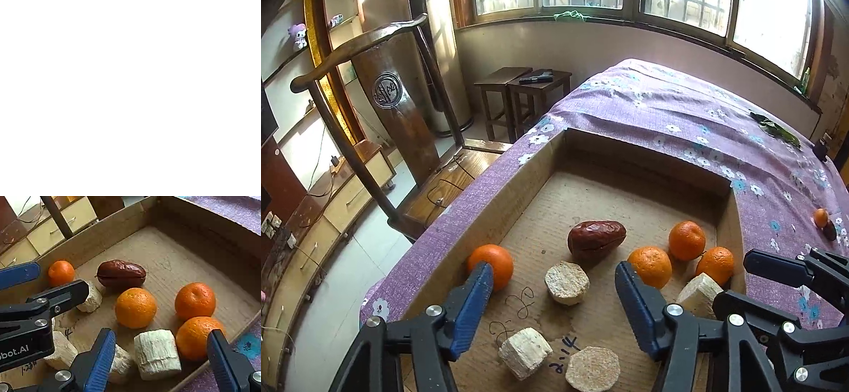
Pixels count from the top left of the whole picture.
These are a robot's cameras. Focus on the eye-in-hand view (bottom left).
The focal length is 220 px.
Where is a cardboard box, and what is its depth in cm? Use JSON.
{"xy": [234, 224], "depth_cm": 20.6}
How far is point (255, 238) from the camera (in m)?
0.191
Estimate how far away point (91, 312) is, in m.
0.213
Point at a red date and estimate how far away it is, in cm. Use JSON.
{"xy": [121, 273], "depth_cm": 20.7}
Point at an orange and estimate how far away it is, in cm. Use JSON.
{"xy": [61, 273], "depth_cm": 23.2}
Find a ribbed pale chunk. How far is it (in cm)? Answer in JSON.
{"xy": [158, 353], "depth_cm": 13.8}
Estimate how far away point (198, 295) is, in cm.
17.1
